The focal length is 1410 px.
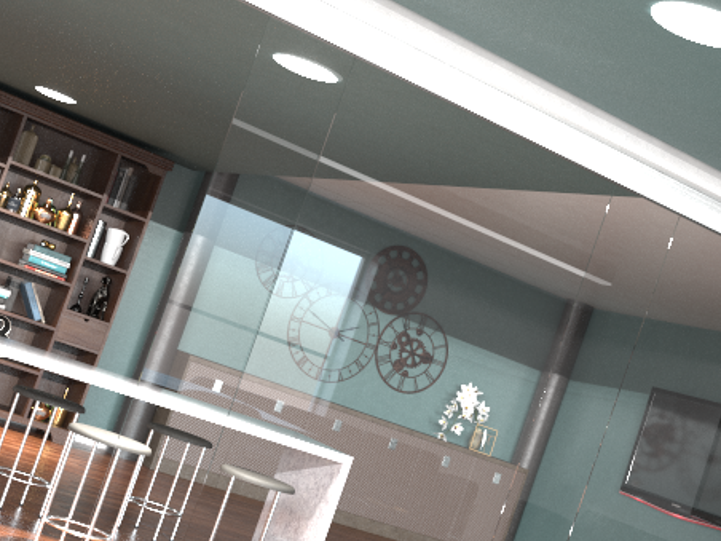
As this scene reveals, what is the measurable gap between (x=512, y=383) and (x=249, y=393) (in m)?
0.88

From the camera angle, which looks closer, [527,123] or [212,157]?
[527,123]

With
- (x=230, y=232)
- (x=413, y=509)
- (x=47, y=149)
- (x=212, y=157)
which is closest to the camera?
(x=230, y=232)

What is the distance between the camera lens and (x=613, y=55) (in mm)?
3712

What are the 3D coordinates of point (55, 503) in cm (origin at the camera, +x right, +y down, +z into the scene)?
(-144, 110, 672)

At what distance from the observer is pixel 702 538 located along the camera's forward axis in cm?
478

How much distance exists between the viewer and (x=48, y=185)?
9.52 meters

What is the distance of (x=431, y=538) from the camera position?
4311 mm

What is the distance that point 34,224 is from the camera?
362 inches

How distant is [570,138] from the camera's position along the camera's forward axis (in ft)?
14.4

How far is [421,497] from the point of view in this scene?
4.28 metres

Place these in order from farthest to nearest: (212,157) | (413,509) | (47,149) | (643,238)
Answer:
(47,149), (212,157), (643,238), (413,509)

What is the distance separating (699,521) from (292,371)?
163 centimetres

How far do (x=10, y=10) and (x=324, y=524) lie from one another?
3.18 meters

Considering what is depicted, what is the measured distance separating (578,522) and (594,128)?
1274 mm

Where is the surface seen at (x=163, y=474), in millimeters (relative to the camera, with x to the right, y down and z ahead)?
(-545, 567, 3930)

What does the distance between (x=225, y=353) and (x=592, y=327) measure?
124 cm

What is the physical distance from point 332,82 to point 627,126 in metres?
0.97

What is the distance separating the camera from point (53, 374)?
379 inches

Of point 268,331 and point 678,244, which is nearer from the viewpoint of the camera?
point 268,331

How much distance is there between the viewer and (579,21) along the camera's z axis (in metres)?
3.54

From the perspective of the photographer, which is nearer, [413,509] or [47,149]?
[413,509]

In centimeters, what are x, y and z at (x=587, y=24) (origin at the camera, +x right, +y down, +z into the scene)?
(57, -61, 354)
